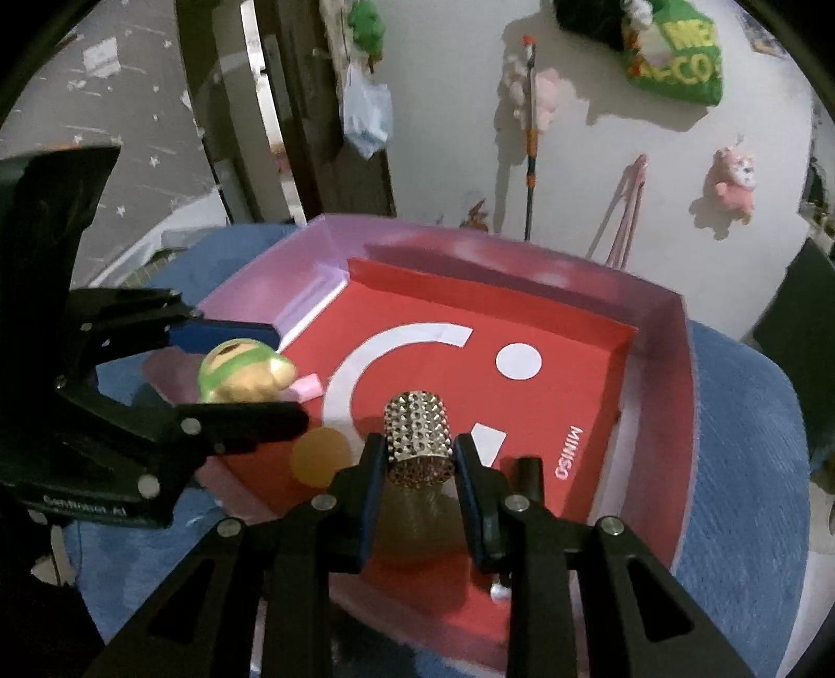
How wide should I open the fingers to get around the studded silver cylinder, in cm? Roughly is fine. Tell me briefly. Looks like 2 cm.
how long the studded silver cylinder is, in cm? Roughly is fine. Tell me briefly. About 4 cm.
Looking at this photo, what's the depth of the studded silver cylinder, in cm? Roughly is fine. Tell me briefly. Somewhere near 12 cm.
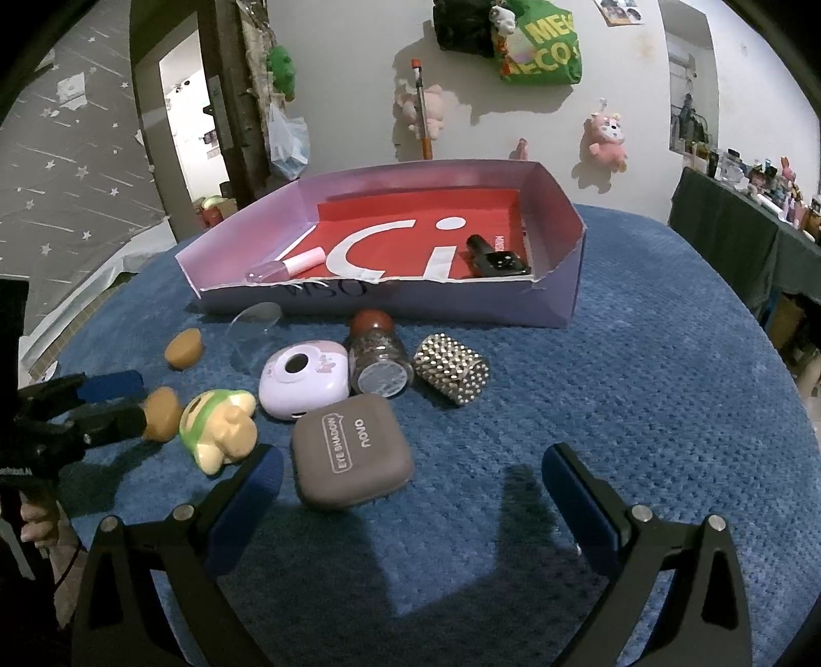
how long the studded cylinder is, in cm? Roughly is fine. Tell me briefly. About 4 cm.
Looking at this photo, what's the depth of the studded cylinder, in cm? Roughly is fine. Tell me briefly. Somewhere near 14 cm.
